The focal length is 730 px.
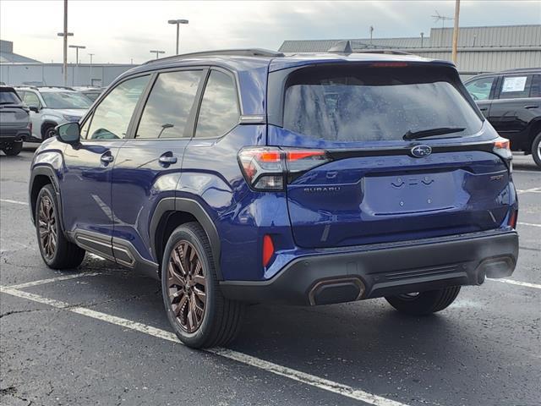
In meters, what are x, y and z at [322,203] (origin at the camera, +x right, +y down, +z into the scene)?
(0.27, 0.00, 3.73)

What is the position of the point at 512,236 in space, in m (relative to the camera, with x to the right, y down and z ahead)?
(1.39, 0.19, 4.18)

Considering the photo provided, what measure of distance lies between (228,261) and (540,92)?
38.5ft

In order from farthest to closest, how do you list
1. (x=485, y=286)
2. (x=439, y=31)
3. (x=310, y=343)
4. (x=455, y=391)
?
(x=439, y=31) → (x=485, y=286) → (x=310, y=343) → (x=455, y=391)

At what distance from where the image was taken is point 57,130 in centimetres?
576

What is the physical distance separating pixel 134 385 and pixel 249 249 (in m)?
0.95

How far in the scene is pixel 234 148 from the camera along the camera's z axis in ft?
13.0

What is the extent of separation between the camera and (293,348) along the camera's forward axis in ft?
14.4

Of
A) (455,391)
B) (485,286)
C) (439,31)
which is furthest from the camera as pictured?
(439,31)

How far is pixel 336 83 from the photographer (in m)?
3.98

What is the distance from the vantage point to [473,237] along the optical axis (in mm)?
4062

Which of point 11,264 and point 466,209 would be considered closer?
point 466,209

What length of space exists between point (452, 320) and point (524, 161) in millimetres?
12333

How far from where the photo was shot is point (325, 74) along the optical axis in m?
3.98

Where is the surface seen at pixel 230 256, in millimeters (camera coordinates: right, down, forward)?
(-213, 285, 3883)

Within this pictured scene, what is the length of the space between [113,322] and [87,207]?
1.02 meters

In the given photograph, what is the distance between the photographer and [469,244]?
400cm

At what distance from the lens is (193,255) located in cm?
426

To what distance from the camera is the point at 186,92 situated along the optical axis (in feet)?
15.3

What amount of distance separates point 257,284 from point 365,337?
1122 millimetres

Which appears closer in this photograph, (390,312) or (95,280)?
(390,312)

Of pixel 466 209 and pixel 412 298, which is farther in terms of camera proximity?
pixel 412 298

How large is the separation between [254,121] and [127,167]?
135 centimetres
